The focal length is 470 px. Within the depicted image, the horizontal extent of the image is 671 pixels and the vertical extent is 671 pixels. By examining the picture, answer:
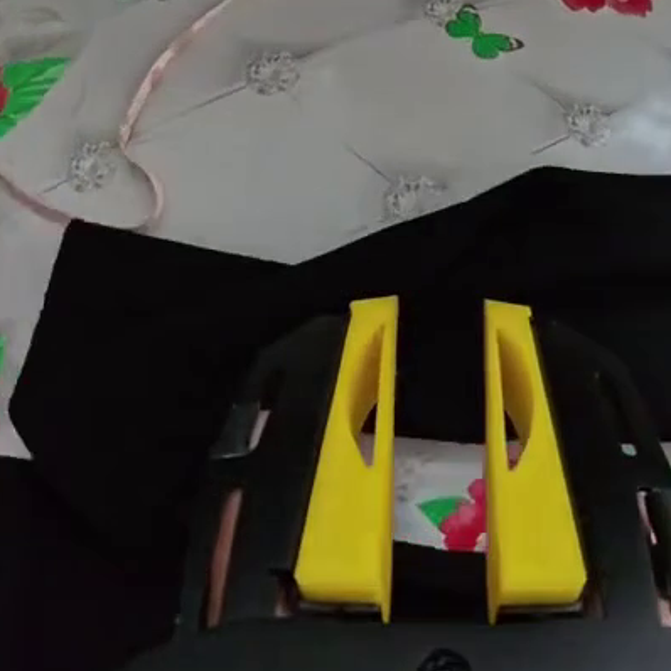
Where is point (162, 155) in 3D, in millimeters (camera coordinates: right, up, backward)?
(-128, 123, -320)

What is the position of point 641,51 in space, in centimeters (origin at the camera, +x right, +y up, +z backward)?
(25.4, 25.0, -30.7)

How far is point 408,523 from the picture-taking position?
0.276 metres

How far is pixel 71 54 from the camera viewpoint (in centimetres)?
34.2

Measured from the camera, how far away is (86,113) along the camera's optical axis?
0.331 meters

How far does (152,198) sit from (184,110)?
2.77 inches

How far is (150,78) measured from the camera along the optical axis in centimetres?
33.1

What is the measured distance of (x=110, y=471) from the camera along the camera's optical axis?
302 mm

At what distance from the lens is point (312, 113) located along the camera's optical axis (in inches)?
12.44

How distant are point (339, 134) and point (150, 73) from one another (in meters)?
0.165

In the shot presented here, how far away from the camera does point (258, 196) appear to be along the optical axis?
311 millimetres

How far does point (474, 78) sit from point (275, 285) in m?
0.211

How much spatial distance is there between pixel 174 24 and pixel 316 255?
24.1 cm

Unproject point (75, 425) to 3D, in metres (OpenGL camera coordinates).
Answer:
(-0.183, -0.063, -0.310)

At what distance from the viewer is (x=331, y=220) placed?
0.305 meters

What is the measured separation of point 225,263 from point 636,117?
0.331m

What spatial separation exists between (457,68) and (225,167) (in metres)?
0.186

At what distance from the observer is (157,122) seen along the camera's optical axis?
0.324 m
